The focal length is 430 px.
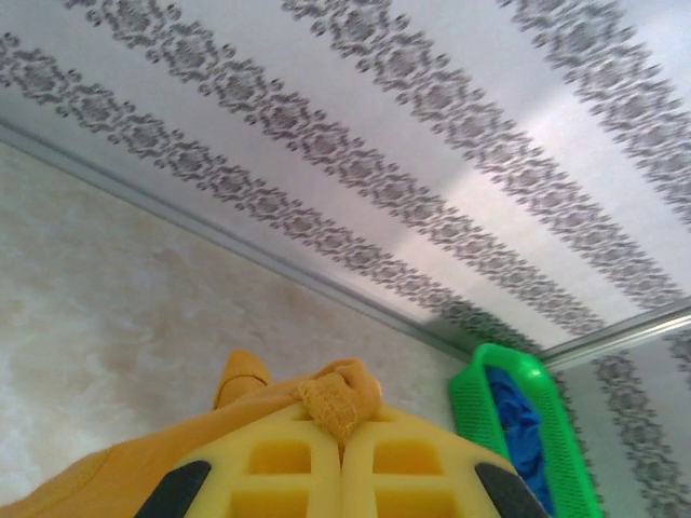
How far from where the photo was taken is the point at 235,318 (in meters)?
0.56

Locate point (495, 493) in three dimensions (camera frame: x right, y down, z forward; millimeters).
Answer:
(21, 31, 57)

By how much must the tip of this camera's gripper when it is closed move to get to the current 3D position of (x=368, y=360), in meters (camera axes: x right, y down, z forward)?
(0.048, 0.125, 0.595)

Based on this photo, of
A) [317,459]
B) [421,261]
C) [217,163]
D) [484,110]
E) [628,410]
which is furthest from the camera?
[628,410]

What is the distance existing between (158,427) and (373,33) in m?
0.46

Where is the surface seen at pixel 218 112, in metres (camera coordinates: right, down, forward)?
(-0.140, -0.175, 0.495)

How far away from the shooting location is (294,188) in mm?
583

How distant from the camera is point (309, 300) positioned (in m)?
0.67

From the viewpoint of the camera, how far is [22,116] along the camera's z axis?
0.50 meters

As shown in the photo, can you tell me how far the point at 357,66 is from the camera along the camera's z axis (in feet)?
1.48

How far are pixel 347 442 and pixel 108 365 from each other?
0.45 meters

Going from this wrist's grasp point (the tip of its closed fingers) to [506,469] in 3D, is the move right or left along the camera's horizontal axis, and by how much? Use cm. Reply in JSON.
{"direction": "right", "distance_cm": 2.4}

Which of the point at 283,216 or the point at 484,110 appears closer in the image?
the point at 484,110

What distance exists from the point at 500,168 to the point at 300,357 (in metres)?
0.37

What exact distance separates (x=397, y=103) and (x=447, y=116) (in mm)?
61

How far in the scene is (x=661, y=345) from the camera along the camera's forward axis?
0.77 metres

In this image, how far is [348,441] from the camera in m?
0.07

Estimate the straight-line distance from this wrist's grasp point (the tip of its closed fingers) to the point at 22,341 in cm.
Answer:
43.2

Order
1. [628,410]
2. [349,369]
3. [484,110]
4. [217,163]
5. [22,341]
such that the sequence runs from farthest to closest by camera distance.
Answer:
1. [628,410]
2. [217,163]
3. [484,110]
4. [22,341]
5. [349,369]

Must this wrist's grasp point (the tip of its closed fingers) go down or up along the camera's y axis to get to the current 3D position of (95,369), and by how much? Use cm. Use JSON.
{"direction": "down", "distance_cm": 7.5}

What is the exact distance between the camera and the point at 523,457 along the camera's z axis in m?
0.74

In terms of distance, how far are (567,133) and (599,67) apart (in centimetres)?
8.1

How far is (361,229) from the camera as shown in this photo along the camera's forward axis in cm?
64.2

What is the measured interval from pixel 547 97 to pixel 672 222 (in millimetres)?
315

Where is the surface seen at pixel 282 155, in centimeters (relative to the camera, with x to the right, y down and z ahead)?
(-7.1, -13.6, 54.2)

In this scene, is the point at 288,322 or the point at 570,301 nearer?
the point at 288,322

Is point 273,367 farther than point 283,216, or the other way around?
point 283,216
